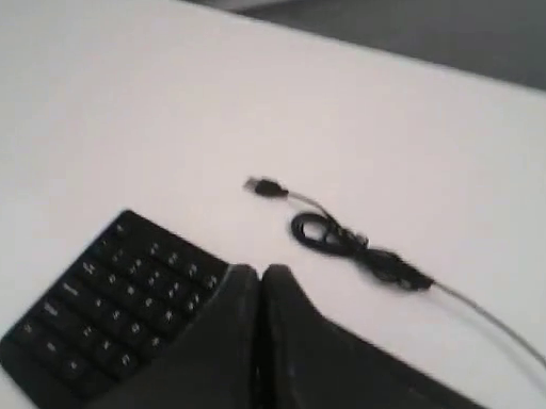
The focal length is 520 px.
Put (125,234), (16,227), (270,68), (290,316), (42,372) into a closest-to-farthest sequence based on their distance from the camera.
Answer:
1. (290,316)
2. (42,372)
3. (125,234)
4. (16,227)
5. (270,68)

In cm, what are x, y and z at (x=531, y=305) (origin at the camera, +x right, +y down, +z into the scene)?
(17.7, 6.9, 37.3)

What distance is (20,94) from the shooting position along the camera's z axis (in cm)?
59.0

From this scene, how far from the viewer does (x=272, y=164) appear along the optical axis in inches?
18.83

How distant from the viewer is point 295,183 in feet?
1.512

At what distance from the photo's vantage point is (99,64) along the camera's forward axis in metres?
0.612

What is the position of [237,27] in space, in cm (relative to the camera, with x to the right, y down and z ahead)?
(-4.3, -21.6, 63.2)

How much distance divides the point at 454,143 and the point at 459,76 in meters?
0.097

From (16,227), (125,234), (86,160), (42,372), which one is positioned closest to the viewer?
(42,372)

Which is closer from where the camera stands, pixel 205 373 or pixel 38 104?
pixel 205 373

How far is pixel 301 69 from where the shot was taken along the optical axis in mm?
564

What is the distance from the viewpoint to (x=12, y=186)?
1.623 feet

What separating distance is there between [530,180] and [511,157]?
0.092 ft

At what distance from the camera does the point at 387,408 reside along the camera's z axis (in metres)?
0.063

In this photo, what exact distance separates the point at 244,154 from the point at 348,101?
12.0 cm

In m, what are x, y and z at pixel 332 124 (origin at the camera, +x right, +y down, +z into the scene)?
(0.057, -0.078, 0.505)

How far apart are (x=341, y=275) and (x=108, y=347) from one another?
0.174 metres

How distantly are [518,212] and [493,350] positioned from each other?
121 mm

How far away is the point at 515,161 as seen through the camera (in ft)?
1.490

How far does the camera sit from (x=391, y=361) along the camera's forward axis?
336 mm

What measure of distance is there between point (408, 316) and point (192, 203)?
20.0 centimetres

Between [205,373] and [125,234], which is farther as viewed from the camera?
[125,234]

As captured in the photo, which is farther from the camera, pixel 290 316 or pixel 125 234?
pixel 125 234
